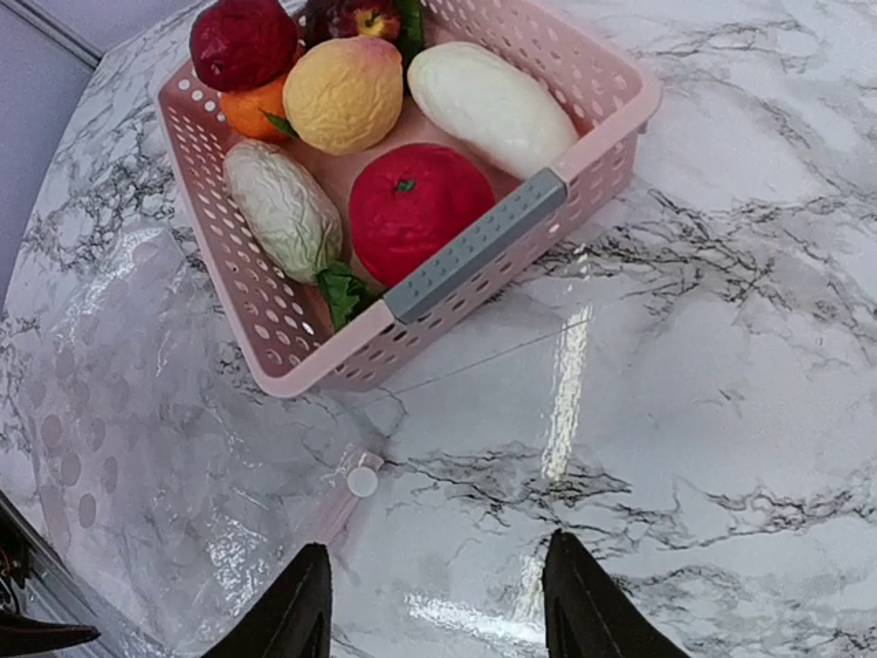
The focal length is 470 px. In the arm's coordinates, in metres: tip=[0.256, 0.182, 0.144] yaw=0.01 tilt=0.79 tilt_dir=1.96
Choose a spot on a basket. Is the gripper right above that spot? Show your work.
Basket: pixel (470, 261)
Where the gripper would land: (527, 499)
Gap right in the image: about -0.004 m
Gap up in the image: about 0.092 m
Image right, in the arm's axes = (cos(yaw), sin(yaw)) = (cos(0.01), sin(0.01)) = (1.000, 0.010)
Image up, in the arm's axes = (-sin(yaw), cos(yaw)) = (-0.010, 1.000)
Move = gap right * image right + gap up * image up = -0.004 * (1.000, 0.010) + 0.092 * (-0.010, 1.000) = (-0.005, 0.092) m
Target = tip + move = (0.256, 0.182) + (-0.005, 0.092) = (0.251, 0.274) m
Length of the move = sqrt((-0.005)^2 + 0.092^2) = 0.092 m
Lined up (within 0.02 m)? 0.092 >= 0.02, so no
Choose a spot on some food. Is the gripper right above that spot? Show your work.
Food: pixel (473, 95)
Where the gripper would land: (527, 499)
Gap right in the image: about -0.004 m
Gap up in the image: about 0.195 m
Image right, in the arm's axes = (cos(yaw), sin(yaw)) = (cos(0.01), sin(0.01)) = (1.000, 0.010)
Image up, in the arm's axes = (-sin(yaw), cos(yaw)) = (-0.010, 1.000)
Move = gap right * image right + gap up * image up = -0.004 * (1.000, 0.010) + 0.195 * (-0.010, 1.000) = (-0.006, 0.195) m
Target = tip + move = (0.256, 0.182) + (-0.006, 0.195) = (0.250, 0.377) m
Length of the move = sqrt((-0.006)^2 + 0.195^2) = 0.195 m
Lined up (within 0.02 m)? 0.195 >= 0.02, so no
